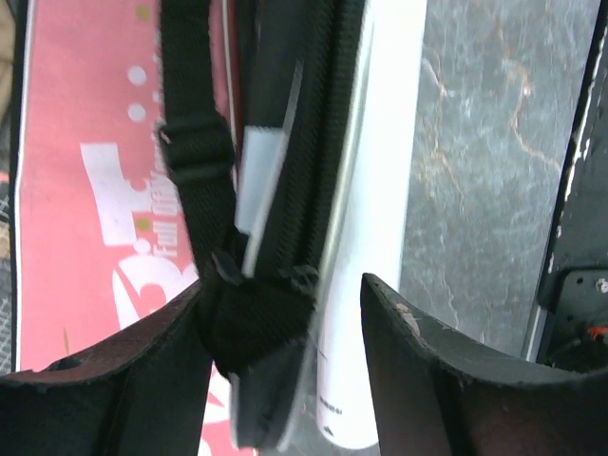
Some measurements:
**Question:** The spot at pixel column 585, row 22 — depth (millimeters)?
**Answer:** 308 mm

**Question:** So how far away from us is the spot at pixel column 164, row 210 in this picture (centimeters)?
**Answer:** 30.8 cm

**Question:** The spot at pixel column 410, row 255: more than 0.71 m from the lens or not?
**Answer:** No

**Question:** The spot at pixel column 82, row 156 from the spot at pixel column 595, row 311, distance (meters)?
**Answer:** 0.465 m

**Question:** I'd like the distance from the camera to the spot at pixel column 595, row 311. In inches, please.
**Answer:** 15.5 in

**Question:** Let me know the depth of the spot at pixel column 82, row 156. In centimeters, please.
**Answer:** 28.2 cm

